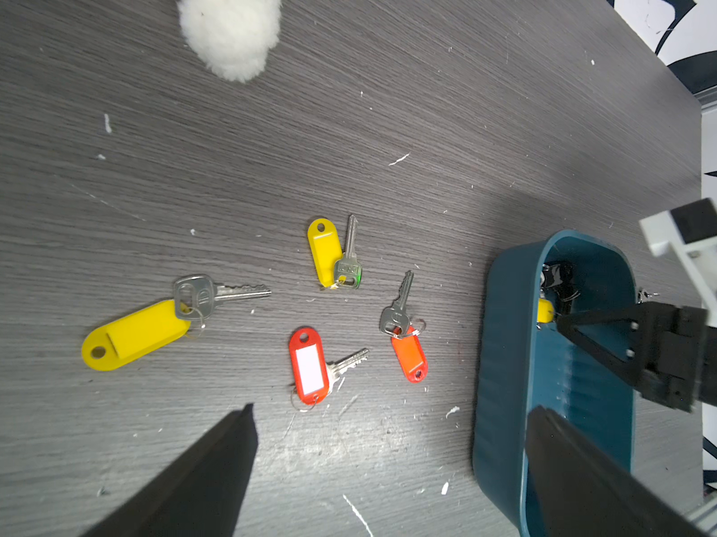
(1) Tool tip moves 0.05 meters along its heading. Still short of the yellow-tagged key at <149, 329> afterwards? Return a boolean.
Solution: true
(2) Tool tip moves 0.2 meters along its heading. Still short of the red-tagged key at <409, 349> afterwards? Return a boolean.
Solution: false
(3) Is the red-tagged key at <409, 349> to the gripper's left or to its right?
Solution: right
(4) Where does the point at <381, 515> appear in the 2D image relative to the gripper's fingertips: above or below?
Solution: below
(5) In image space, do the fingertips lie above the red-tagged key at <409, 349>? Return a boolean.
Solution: false
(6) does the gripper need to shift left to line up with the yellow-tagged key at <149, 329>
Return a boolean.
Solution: true
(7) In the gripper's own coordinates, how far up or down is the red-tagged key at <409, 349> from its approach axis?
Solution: 0.087 meters down
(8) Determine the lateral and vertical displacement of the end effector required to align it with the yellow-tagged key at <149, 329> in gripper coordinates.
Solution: 0.131 meters to the left and 0.020 meters down
